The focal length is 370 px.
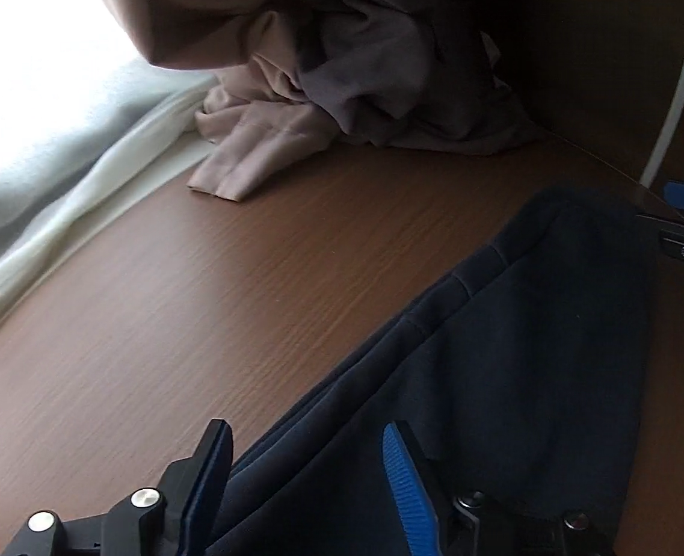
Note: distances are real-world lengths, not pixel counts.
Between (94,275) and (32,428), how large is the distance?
0.417ft

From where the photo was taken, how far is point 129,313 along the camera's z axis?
215 millimetres

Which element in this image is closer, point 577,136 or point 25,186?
point 25,186

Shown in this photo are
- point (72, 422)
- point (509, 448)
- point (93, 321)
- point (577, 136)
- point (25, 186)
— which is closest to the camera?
point (509, 448)

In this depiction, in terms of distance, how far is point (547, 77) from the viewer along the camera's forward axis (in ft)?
1.170

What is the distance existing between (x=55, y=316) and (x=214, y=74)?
0.295 meters

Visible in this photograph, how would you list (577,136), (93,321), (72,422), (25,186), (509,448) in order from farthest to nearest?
(577,136)
(25,186)
(93,321)
(72,422)
(509,448)

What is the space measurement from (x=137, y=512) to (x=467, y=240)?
0.821 ft

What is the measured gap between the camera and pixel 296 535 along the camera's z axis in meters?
0.122

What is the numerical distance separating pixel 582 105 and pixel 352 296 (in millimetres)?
391

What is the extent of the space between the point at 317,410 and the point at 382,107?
225 mm

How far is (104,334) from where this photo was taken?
8.06 inches

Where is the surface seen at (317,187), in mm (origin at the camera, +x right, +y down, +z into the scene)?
(-19, -75, 296)

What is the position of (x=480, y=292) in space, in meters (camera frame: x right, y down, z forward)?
(0.076, 0.006, 0.192)

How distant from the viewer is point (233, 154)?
0.305 meters

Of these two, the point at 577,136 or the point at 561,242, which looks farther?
the point at 577,136

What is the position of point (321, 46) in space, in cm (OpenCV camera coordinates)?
(-1.2, -19.2, 26.0)

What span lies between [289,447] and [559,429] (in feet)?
0.417

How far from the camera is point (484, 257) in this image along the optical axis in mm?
208

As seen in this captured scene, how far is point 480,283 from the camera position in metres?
0.196

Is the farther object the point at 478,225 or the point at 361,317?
the point at 478,225

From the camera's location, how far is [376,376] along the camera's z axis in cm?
16.3

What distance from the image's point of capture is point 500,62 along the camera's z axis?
38.6 centimetres
